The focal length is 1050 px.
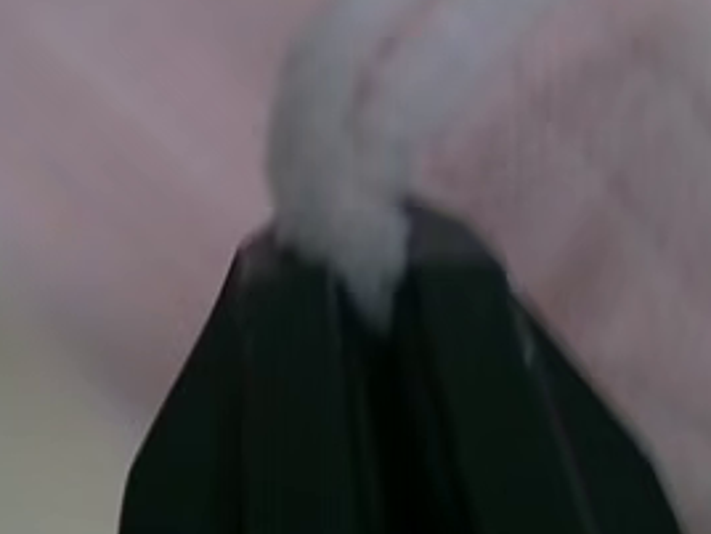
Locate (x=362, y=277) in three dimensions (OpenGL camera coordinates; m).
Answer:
(0.000, -0.001, -0.077)

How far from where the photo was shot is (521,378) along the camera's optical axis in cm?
6.9

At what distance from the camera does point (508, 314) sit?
0.239 feet

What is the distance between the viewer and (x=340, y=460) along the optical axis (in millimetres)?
63

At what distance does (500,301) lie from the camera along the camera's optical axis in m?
0.074

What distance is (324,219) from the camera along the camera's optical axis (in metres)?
0.080

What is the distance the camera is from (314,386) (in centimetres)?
6.7

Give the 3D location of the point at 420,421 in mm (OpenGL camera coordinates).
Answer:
(4, -10, -69)

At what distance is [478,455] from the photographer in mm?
64

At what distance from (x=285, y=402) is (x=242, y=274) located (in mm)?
15

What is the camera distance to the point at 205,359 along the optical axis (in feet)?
0.239

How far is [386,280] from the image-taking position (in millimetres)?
77

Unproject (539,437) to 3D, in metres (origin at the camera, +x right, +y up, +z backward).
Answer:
(0.011, -0.010, -0.066)
